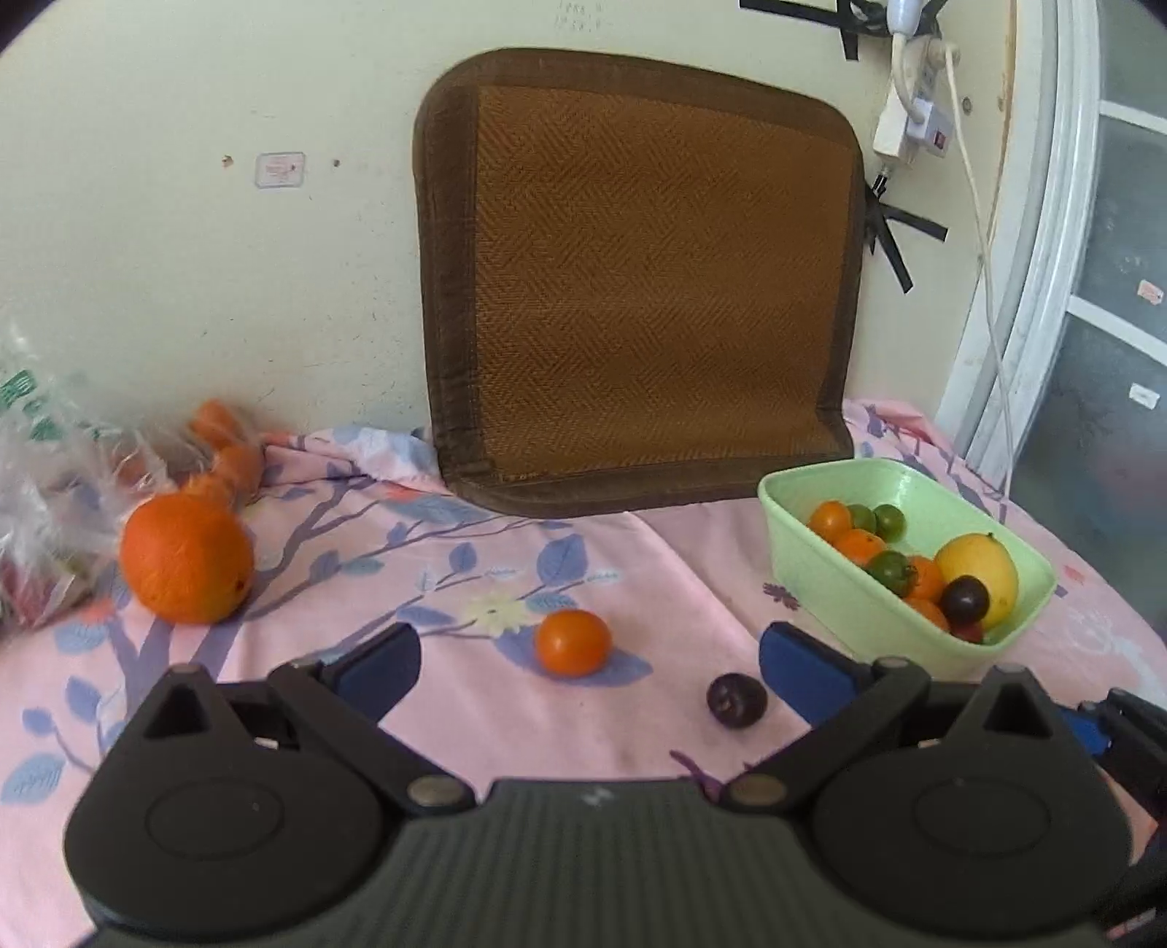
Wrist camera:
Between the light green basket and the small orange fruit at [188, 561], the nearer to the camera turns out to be the small orange fruit.
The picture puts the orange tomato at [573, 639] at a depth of 9 inches.
